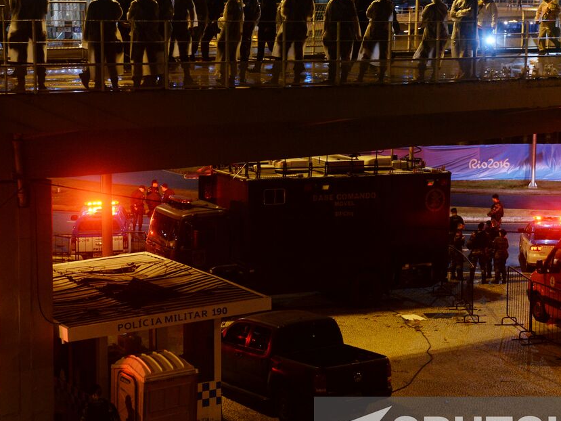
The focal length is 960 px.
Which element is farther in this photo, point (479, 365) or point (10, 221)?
point (479, 365)

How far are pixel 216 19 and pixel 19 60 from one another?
4691 mm

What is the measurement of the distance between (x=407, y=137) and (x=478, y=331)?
6254mm

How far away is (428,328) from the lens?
20.2 meters

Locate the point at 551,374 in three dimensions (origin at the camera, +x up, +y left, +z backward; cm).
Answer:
(-293, -484, -1714)

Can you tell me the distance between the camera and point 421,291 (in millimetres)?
23544

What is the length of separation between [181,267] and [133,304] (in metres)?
2.22

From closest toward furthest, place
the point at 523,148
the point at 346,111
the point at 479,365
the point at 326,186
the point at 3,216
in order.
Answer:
the point at 3,216, the point at 346,111, the point at 479,365, the point at 326,186, the point at 523,148

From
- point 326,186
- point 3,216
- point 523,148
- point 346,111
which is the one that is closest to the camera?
point 3,216

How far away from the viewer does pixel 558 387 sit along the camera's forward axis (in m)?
16.4

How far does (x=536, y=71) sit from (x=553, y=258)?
4538 millimetres

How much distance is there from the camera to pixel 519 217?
33.3 meters

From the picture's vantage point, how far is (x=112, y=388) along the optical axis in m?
12.8

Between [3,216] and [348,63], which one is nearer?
[3,216]

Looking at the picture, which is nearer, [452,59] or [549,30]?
[452,59]

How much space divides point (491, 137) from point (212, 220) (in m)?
6.57

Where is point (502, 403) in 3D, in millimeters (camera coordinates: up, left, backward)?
(-3107, -3582, -15469)

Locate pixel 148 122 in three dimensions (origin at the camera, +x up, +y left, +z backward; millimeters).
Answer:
(1130, 1703, -12403)

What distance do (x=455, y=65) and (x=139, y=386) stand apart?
25.8 feet

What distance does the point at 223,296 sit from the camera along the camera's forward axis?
13.7 meters

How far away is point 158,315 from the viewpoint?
1287cm

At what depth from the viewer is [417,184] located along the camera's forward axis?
21.9 meters

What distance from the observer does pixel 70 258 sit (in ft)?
81.3
